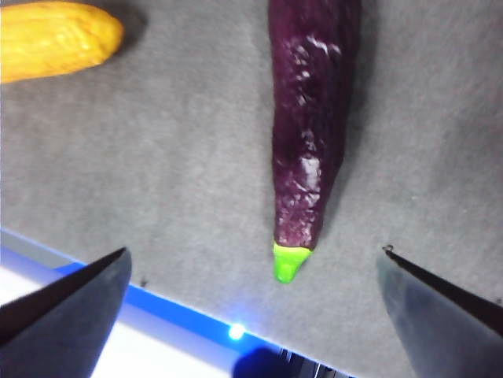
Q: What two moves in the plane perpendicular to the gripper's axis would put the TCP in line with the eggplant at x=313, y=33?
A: 0.024 m right, 0.079 m up.
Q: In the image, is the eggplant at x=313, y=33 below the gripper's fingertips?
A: No.
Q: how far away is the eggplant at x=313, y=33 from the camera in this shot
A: 0.153 m.
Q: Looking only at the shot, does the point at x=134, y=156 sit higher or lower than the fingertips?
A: Higher.
